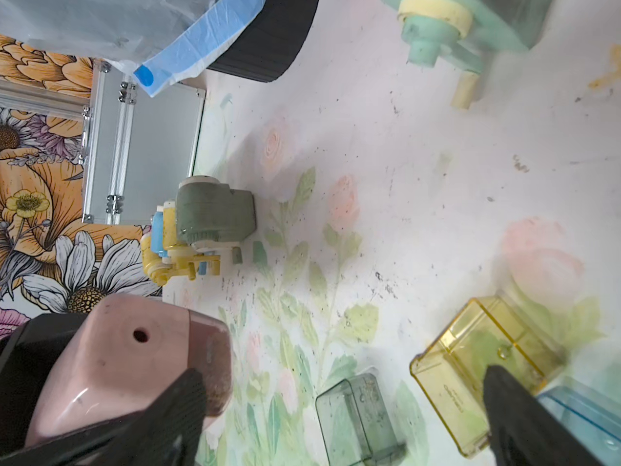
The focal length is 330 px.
TCP approach offset of the shavings seen at (x=383, y=281) - 13 centimetres
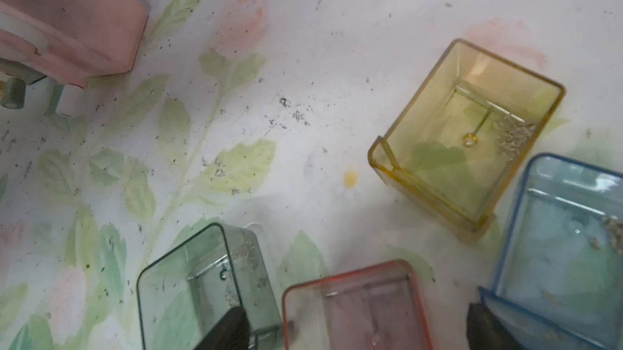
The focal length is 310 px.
TCP approach offset of the blue tray seen at (x=601, y=264) - 2 centimetres
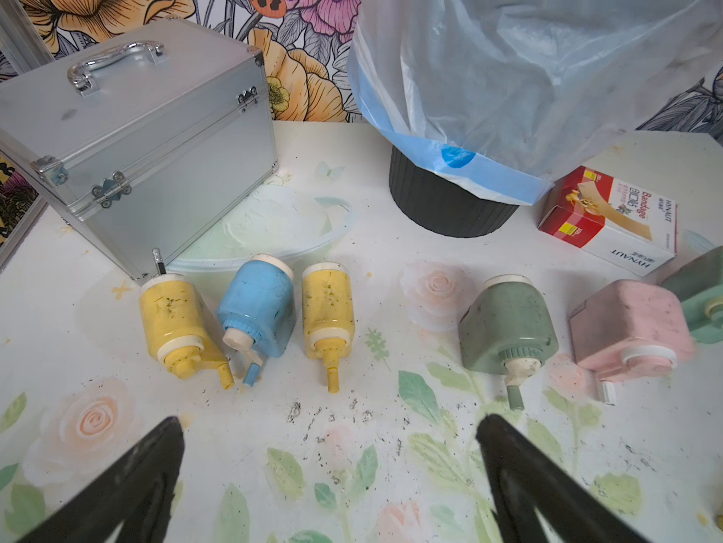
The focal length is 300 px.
TCP approach offset of the blue sharpener seen at (x=257, y=305) - 16 centimetres
